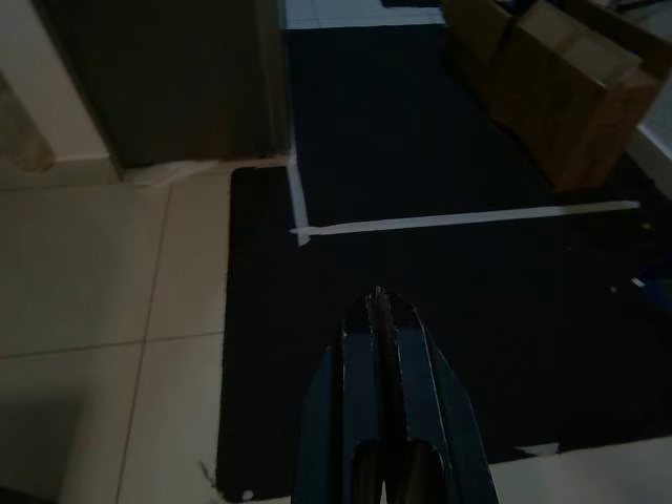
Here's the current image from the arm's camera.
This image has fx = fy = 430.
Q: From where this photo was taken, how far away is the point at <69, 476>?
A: ~73.7 centimetres
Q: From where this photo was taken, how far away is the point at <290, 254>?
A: ~100.6 centimetres
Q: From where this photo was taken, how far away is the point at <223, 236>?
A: ~104.1 centimetres
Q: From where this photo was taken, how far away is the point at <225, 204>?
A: ~111.2 centimetres
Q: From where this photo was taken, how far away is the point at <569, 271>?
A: ~98.0 centimetres
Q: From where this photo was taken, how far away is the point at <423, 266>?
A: ~98.6 centimetres
